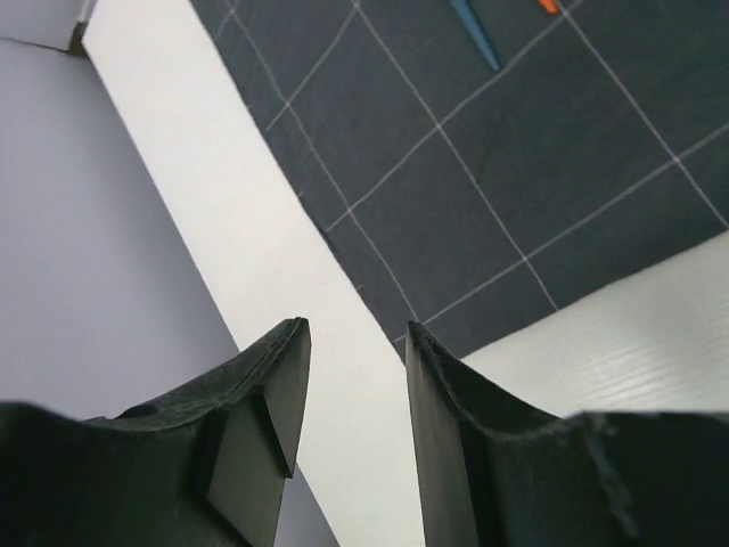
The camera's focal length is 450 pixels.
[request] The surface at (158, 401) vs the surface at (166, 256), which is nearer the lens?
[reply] surface at (158, 401)
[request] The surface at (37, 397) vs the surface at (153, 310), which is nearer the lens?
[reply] surface at (37, 397)
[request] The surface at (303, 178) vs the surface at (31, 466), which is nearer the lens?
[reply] surface at (31, 466)
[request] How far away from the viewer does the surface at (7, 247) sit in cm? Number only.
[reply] 38.5
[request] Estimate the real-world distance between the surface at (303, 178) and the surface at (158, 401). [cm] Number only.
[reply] 28.4
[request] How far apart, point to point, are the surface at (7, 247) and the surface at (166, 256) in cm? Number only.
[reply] 13.8
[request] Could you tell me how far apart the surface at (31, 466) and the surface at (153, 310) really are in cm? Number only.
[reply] 45.3
